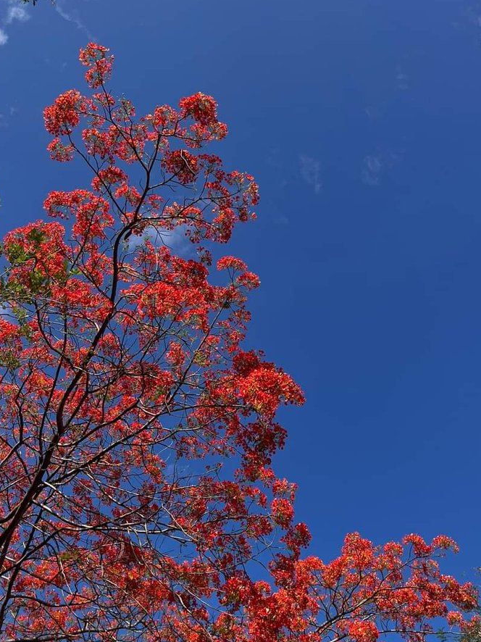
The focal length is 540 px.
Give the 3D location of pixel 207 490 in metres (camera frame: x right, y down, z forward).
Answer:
(-0.49, 2.48, 7.96)

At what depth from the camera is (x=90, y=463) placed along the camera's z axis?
6654 mm

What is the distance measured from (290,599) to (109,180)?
6.87 m

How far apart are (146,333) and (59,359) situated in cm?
140

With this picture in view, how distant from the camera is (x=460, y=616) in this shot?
404 inches

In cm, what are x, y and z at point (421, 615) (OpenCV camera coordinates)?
(321, 520, 968)

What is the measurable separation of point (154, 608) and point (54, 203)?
6.16m

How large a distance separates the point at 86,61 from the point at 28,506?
5715 millimetres

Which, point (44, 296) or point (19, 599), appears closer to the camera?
point (44, 296)

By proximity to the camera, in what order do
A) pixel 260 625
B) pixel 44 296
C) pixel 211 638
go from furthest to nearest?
pixel 260 625
pixel 211 638
pixel 44 296

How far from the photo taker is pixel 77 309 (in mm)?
7663

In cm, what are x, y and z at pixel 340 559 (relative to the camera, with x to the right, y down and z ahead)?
(182, 435, 1000)

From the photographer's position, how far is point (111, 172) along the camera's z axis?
779 centimetres

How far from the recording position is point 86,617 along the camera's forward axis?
7.75 m

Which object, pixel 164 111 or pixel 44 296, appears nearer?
pixel 44 296

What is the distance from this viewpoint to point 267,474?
803 centimetres

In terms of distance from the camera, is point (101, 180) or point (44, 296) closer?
point (44, 296)

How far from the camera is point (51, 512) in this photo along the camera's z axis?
5826 mm

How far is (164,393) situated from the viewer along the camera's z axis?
21.8ft

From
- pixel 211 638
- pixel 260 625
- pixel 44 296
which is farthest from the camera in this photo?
pixel 260 625

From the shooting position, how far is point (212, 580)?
7.59 metres

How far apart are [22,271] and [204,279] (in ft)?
11.1

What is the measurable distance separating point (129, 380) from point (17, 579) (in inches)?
145
